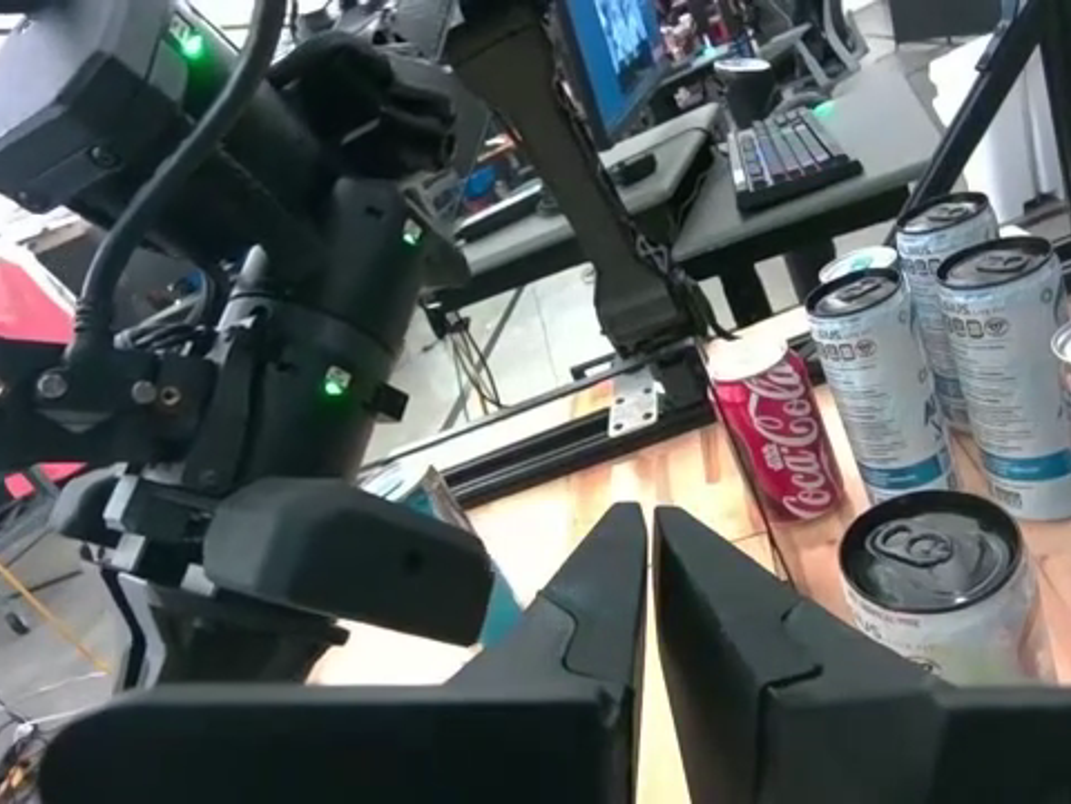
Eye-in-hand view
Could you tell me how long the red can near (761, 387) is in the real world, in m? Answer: 0.127 m.
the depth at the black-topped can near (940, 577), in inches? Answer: The depth is 8.6 in.
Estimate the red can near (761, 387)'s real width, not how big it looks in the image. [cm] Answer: About 5.4 cm.
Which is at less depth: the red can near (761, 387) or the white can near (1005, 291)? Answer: Looks like the white can.
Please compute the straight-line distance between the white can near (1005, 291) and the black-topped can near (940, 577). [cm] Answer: It's about 19.6 cm.
